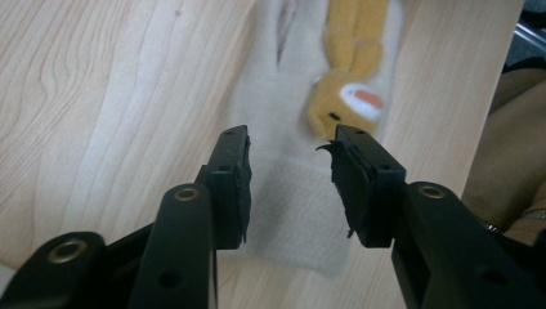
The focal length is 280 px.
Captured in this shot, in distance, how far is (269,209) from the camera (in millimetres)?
159

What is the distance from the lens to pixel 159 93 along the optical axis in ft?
0.585

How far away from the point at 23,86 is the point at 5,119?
0.021 meters

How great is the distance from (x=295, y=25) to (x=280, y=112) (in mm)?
58

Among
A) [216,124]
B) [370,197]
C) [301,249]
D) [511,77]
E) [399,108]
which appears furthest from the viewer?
[511,77]

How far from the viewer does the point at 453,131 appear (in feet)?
0.671

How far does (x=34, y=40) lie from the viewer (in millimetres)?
172

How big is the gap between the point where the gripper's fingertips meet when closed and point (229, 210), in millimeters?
39

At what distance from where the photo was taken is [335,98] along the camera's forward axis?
0.137 m

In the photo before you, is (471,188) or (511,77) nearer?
(471,188)

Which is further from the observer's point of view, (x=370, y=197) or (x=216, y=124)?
(x=216, y=124)

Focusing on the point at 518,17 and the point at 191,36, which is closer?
the point at 191,36

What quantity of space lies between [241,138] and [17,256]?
0.510 feet

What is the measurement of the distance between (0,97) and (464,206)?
0.769 ft

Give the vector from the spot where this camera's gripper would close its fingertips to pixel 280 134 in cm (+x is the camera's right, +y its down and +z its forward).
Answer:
(-0.1, -0.7, 5.1)

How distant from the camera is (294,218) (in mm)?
159

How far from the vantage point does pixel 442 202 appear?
0.225 feet

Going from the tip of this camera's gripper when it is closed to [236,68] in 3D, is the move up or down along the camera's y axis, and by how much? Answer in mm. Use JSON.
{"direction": "up", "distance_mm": 53}

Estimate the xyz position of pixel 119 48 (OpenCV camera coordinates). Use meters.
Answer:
(-0.099, -0.069, 0.179)

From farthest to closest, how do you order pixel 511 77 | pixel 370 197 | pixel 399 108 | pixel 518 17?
pixel 511 77
pixel 518 17
pixel 399 108
pixel 370 197

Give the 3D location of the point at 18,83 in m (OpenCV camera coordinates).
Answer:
(-0.153, -0.043, 0.167)

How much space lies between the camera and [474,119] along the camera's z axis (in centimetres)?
20.9

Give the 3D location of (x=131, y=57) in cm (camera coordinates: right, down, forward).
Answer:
(-9.1, -6.3, 17.9)

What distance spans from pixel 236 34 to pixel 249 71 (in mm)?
41

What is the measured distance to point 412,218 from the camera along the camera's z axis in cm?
6.8

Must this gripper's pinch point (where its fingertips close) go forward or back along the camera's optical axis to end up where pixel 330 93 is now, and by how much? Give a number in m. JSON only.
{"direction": "forward", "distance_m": 0.032}

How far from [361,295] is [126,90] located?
0.198 m
